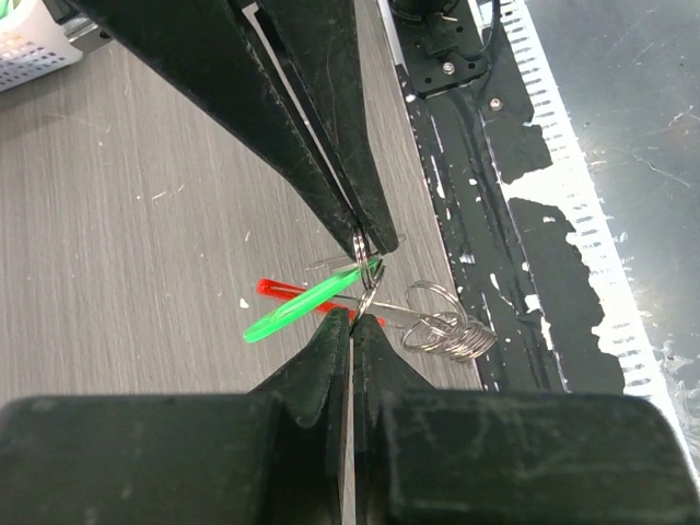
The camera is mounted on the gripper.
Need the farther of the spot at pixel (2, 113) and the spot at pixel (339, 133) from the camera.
It's the spot at pixel (2, 113).
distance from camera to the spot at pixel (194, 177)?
Around 19.1 inches.
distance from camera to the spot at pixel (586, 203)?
It's about 15.0 inches away.
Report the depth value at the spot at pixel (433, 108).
Its depth is about 17.0 inches.
